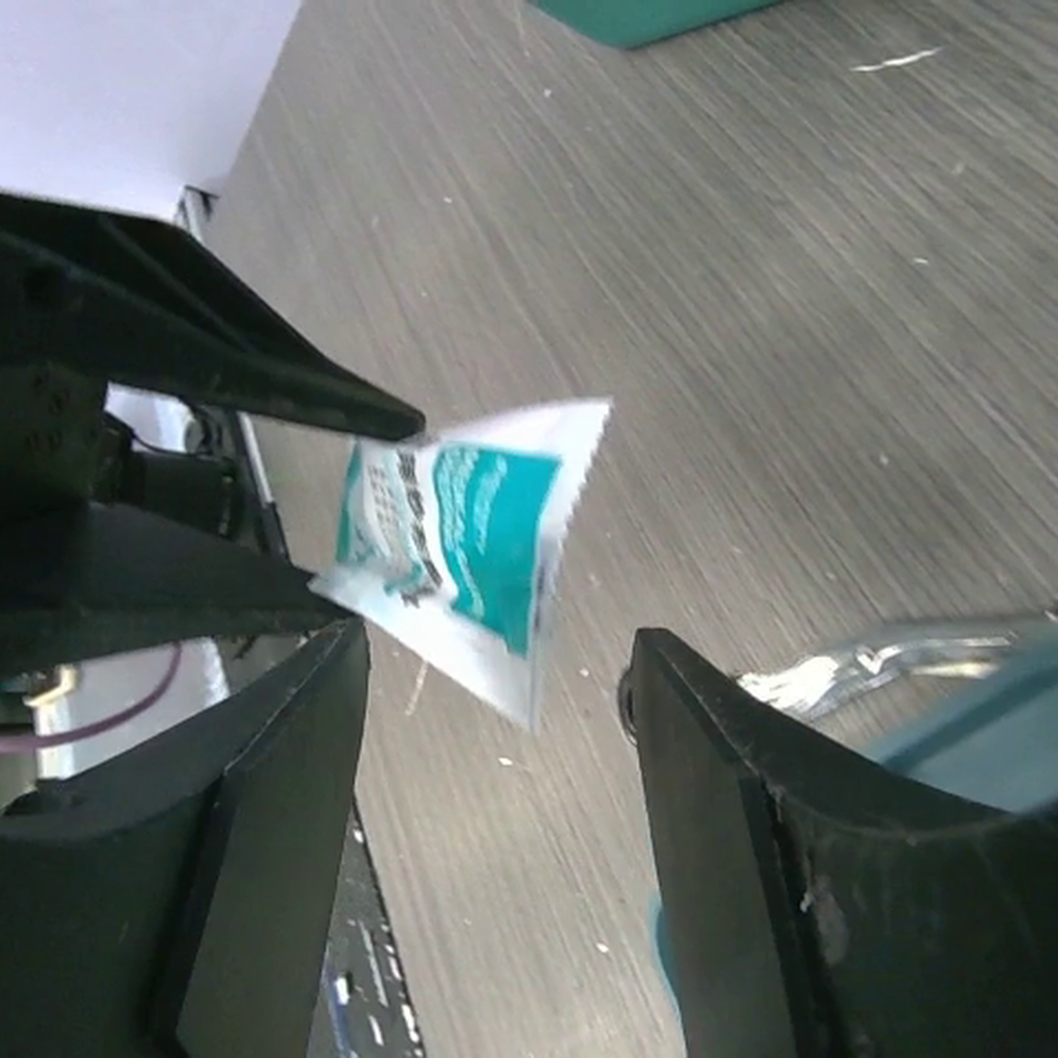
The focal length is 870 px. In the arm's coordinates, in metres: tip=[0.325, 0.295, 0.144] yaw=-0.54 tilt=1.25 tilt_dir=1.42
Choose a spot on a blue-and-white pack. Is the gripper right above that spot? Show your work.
Blue-and-white pack: pixel (457, 516)
Spot straight below the gripper: (516, 643)
Gap right in the picture: about -0.014 m
Gap up in the picture: about 0.025 m
Picture right, in the arm's axes = (cos(yaw), sin(yaw)) = (cos(-0.54), sin(-0.54)) = (0.858, -0.514)
Picture up, in the arm's axes = (-sin(yaw), cos(yaw)) = (0.514, 0.858)
Move = gap right * picture right + gap up * picture up = -0.014 * (0.858, -0.514) + 0.025 * (0.514, 0.858) = (0.001, 0.029) m
Goal = tip + move = (0.325, 0.295) + (0.001, 0.029) = (0.326, 0.324) m
Distance to move = sqrt(0.001^2 + 0.029^2) = 0.029 m
Lined up (within 0.02 m)? 0.029 >= 0.02, so no
